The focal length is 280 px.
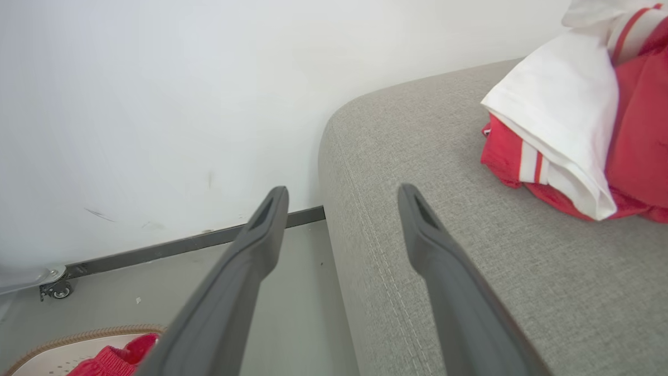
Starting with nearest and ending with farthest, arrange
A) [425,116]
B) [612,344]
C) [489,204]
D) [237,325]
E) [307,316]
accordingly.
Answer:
[237,325] → [612,344] → [489,204] → [425,116] → [307,316]

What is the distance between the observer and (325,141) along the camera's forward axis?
0.40m

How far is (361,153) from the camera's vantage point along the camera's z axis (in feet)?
0.99

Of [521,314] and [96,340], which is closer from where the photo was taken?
[521,314]

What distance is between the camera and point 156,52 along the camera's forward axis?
0.39 metres

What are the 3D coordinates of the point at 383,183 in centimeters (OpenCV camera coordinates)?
(4.6, -0.4, 25.4)

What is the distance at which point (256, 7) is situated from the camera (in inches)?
14.90

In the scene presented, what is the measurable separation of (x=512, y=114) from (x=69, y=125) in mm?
617

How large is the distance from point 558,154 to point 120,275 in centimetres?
82.9

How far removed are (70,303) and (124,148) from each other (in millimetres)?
416

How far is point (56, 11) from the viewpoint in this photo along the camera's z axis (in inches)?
13.18

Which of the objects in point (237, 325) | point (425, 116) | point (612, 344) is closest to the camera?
point (237, 325)

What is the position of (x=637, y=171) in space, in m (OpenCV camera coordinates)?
(0.164, -0.009, 0.143)

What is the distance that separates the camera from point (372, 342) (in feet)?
0.67

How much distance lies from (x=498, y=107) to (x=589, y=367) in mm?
157

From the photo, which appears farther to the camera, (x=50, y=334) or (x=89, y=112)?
(x=50, y=334)

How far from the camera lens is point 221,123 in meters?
0.48

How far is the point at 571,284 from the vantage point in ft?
0.50

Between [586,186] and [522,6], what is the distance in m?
0.45

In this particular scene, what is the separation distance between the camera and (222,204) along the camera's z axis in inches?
23.54

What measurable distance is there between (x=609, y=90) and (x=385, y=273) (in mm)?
178

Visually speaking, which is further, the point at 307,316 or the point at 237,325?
the point at 307,316

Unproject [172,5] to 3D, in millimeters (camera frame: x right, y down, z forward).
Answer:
(-221, -250, 359)
